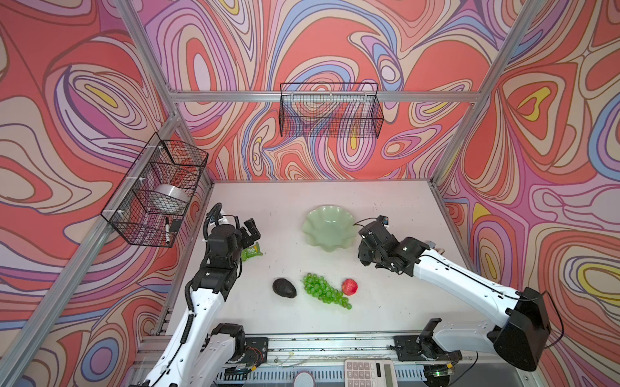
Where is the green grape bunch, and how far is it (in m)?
(316, 285), 0.827 m
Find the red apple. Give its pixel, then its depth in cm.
(349, 286), 83.4 cm
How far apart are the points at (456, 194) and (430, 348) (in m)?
0.73
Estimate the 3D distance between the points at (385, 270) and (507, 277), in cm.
39.6
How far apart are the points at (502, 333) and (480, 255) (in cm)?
63.8
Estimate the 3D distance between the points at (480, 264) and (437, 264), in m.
0.61
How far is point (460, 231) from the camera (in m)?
1.09
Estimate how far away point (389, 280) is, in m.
0.90
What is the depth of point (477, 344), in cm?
52.2
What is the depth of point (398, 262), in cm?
55.4
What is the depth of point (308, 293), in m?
0.84
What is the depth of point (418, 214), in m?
1.11
